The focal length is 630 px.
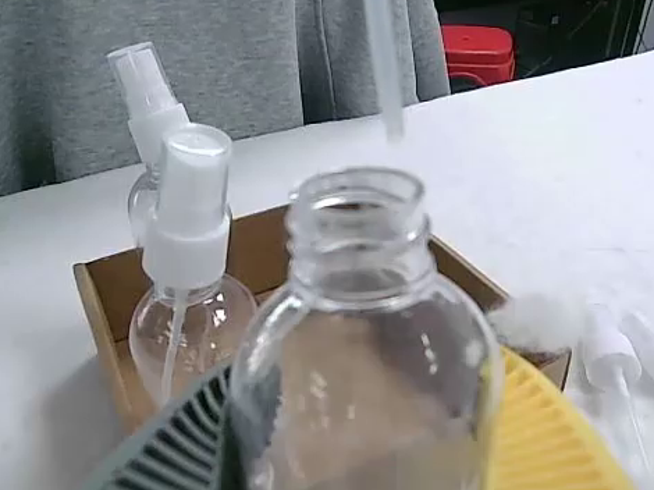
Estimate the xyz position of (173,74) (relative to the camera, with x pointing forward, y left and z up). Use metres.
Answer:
(0.437, 0.106, 0.118)

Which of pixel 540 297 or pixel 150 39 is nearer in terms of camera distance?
pixel 540 297

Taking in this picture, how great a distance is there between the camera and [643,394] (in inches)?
10.84

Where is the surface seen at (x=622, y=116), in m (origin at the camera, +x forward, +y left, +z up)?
(0.511, -0.244, 0.106)

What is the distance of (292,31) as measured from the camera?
466 millimetres

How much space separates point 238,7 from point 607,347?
320mm

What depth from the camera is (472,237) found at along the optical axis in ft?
1.232

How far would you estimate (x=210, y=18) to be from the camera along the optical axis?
0.430m

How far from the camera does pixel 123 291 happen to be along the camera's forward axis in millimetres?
297

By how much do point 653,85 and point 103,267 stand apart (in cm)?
50.9

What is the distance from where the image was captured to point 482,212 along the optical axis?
1.307 ft

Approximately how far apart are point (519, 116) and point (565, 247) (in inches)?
7.40

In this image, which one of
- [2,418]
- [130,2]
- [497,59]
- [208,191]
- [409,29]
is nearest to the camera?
[208,191]

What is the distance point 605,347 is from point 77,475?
23.9 centimetres

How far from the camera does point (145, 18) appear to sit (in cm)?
41.0

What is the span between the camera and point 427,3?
528 mm

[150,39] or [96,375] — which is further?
[150,39]

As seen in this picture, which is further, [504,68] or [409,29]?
[504,68]

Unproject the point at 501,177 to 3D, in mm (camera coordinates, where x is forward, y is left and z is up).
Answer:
(434, -122, 47)

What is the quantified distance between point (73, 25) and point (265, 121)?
0.152 m

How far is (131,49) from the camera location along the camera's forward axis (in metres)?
0.230

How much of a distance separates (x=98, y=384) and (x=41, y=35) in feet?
0.749

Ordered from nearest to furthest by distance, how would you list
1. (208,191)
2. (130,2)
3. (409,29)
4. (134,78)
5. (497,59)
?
1. (208,191)
2. (134,78)
3. (130,2)
4. (409,29)
5. (497,59)
